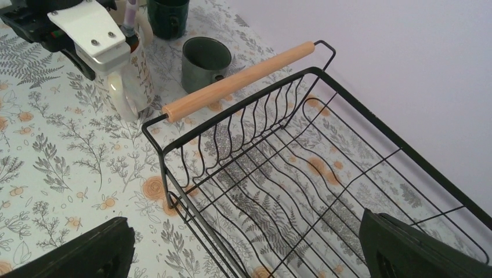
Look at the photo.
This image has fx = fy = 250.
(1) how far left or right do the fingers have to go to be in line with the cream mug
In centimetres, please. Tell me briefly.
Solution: Approximately 17.6 cm left.
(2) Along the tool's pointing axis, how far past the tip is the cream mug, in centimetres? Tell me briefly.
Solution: Approx. 26.3 cm.
